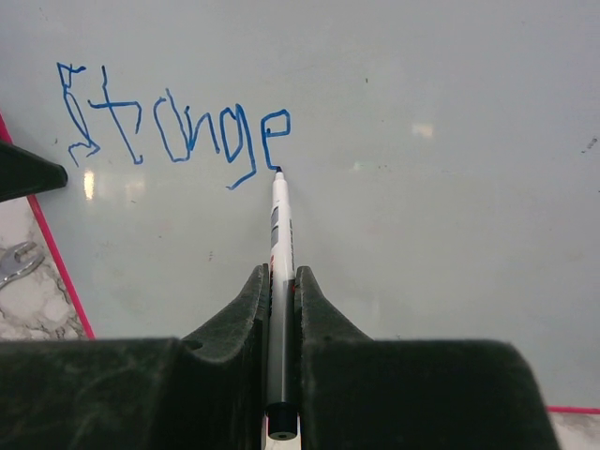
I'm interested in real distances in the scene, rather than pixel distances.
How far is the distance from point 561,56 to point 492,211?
3.11 inches

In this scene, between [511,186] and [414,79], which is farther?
[511,186]

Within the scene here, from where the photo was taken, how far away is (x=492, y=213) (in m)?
0.203

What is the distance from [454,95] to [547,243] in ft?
0.345

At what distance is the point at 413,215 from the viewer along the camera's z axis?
20.8 cm

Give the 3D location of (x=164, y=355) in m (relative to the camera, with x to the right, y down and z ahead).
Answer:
(-0.014, 0.013, 0.038)

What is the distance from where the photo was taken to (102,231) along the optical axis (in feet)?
0.768

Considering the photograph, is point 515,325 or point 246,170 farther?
point 515,325

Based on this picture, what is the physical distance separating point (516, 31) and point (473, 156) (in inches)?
2.26

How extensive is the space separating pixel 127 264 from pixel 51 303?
211mm

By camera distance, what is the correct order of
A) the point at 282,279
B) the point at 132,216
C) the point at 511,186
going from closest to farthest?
the point at 282,279, the point at 511,186, the point at 132,216

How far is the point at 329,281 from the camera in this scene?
239 mm

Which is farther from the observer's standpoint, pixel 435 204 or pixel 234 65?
pixel 435 204

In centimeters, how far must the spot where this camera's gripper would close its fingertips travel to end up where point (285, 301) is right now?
2.8

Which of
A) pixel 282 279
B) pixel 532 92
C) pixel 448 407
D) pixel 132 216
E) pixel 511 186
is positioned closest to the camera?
pixel 448 407

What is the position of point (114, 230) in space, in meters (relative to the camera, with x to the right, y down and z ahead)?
(-0.120, 0.001, 0.233)

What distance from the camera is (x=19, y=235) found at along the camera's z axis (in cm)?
44.1

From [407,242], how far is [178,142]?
5.59 inches

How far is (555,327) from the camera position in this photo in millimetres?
240

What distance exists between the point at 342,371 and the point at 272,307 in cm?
8.7

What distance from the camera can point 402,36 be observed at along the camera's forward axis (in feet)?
0.537

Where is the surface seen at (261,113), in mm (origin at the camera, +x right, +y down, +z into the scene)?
(-21, -58, 188)

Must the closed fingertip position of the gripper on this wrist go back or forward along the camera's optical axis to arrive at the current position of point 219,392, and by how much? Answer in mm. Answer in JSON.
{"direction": "back", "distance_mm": 98}

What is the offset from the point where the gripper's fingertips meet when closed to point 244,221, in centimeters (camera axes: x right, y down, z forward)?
(-3.0, -2.3, 7.3)

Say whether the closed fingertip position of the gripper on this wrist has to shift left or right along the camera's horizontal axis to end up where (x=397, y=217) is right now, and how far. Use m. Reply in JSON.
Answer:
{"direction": "right", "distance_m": 0.060}

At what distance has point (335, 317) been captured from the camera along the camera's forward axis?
0.097 metres

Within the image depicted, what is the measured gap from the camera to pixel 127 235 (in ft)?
0.770
